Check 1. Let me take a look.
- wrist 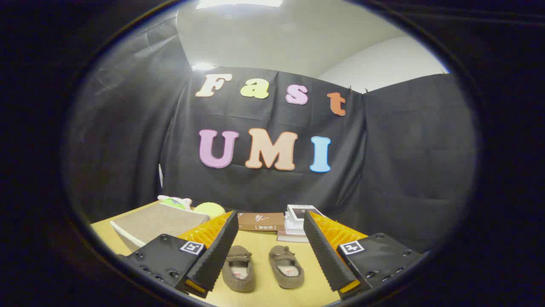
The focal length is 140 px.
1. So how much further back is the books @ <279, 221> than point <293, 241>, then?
10.5 cm
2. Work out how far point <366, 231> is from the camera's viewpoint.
84.0 cm
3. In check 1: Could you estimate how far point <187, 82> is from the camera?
85.4 cm
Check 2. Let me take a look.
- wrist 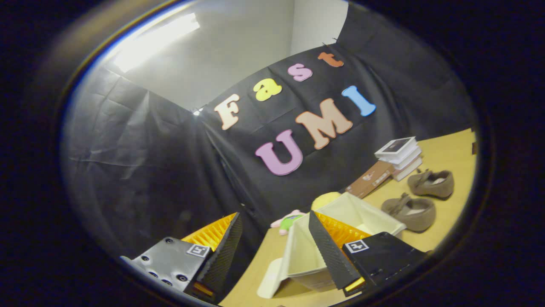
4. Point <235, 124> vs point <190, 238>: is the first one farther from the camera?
yes
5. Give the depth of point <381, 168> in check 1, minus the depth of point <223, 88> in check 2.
-24.2 cm
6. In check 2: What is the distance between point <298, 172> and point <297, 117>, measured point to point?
48.4 cm
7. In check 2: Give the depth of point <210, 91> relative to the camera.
114.1 cm
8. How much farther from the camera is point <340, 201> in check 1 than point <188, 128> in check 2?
20.8 cm
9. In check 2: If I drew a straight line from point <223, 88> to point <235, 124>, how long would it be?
53.5 cm
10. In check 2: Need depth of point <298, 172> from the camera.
104.2 cm
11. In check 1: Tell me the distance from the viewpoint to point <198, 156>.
94.5 cm
